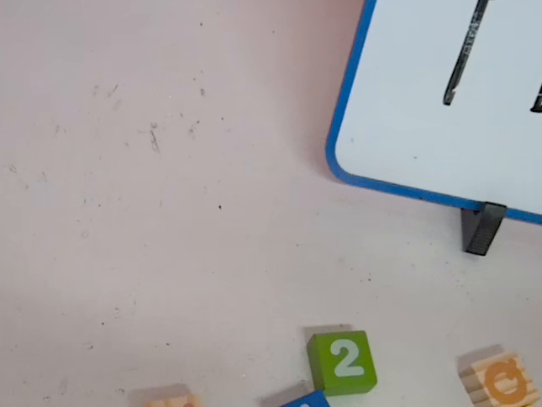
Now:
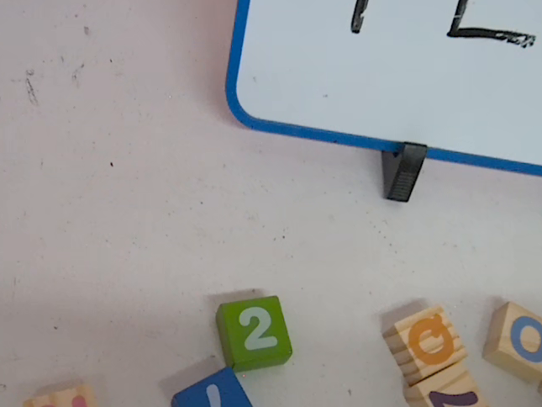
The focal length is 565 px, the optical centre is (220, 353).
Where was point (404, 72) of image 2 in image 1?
[489, 140]
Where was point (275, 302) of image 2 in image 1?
[362, 336]
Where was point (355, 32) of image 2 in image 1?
[446, 104]
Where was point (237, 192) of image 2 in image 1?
[329, 238]
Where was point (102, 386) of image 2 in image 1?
[206, 398]
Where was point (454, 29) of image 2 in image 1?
[537, 106]
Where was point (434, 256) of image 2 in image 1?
[509, 306]
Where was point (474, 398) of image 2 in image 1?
out of view
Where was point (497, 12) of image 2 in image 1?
out of view
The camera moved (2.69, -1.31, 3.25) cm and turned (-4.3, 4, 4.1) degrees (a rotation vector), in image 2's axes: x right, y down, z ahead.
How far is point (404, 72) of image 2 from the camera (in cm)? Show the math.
Same point in image 1: (489, 140)
Lens distortion: small, but non-square pixels can throw off triangulation
Depth ≈ 28.7 cm
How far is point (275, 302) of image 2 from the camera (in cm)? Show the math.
Same point in image 1: (362, 336)
Lens distortion: small
Corrected for the turn = (362, 336) rotated by (4.3, -4, -4.1) degrees = (318, 285)
Shift in x = 318 − 275 = 43 px
Pixels from centre = 318 − 220 = 98 px
Depth = (focal length × move right − pixels from centre × move ahead) / shift = (565 × 2.69 − 98 × 3.25) / 43 = (1519.85 − 318.5) / 43 = 1201.35 / 43 = 27.9 cm
